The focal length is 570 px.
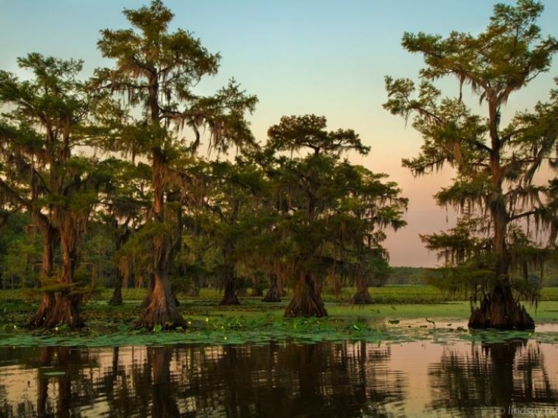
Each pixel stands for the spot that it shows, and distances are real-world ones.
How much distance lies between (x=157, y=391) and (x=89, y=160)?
54.2 ft

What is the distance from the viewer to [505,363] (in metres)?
12.2

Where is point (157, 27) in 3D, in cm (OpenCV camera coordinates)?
(-479, -715, 2232)

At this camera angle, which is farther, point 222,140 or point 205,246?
point 205,246

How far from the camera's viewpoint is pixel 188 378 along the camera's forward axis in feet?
35.3

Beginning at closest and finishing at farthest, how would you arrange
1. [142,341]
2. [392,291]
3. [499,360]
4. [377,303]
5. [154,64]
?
[499,360] < [142,341] < [154,64] < [377,303] < [392,291]

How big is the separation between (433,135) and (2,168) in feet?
74.0

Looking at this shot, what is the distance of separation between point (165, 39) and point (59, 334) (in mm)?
11691

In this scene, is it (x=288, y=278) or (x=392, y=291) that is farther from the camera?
(x=392, y=291)

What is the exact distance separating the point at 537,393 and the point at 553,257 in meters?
10.8

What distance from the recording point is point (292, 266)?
95.2ft

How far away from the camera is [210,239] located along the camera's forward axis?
3179 cm

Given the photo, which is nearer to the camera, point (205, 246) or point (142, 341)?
point (142, 341)

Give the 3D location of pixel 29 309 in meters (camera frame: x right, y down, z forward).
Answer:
(-14.84, 6.00, 33.56)

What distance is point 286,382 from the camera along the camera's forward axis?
34.0 feet

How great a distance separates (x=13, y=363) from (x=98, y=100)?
41.9 feet

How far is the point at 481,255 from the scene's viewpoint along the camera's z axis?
845 inches

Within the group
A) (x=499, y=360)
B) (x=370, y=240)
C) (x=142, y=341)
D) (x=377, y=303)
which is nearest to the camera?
(x=499, y=360)

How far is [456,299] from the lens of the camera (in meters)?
50.7

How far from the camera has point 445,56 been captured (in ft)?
74.9

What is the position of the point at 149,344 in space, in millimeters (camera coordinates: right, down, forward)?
(-3785, 3963, 16601)

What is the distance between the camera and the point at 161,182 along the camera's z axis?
22.2 metres

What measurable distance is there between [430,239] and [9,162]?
17.4 meters
